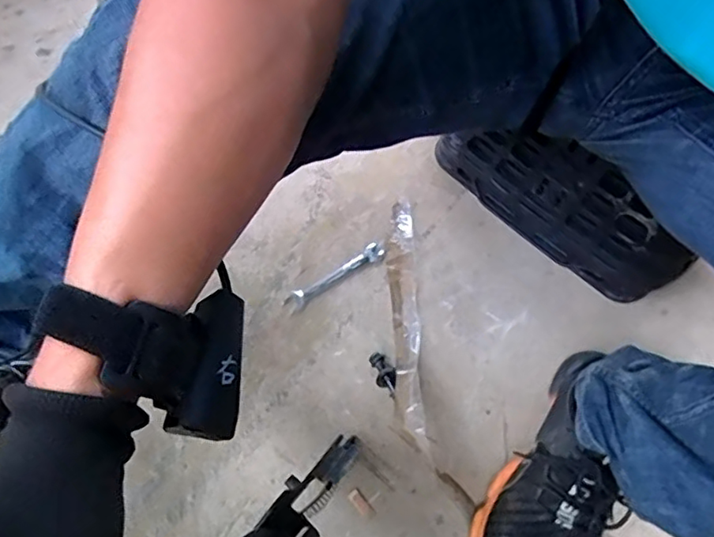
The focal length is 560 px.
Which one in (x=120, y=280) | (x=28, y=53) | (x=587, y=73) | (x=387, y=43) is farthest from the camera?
(x=28, y=53)

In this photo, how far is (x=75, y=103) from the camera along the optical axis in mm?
313

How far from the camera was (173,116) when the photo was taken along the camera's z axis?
22.2cm

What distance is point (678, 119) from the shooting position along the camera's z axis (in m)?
0.39

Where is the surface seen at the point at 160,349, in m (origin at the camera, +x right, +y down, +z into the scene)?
(-0.079, 0.032, 0.223)

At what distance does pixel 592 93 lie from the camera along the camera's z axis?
1.374 feet

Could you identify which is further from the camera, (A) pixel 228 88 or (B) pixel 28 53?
(B) pixel 28 53

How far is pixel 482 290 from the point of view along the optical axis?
0.68 metres

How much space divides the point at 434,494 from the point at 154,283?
45.4 centimetres

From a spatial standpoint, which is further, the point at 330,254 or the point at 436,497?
the point at 330,254

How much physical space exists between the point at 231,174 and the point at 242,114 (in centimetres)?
2.5

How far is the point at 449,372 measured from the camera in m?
0.63

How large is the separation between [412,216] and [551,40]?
1.056 ft

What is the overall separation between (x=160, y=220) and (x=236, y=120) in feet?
0.17

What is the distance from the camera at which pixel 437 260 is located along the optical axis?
2.248 feet

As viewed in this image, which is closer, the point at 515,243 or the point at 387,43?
the point at 387,43

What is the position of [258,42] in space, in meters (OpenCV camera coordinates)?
(-0.041, -0.093, 0.232)

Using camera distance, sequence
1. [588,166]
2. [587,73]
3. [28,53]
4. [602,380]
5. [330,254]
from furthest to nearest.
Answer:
[28,53] → [330,254] → [588,166] → [602,380] → [587,73]

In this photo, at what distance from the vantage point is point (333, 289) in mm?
665

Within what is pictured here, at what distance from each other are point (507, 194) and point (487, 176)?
3.1cm

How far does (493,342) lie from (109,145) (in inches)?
20.04

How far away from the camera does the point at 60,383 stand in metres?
0.20

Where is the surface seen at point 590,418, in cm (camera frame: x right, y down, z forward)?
(19.8, 12.8, 48.7)
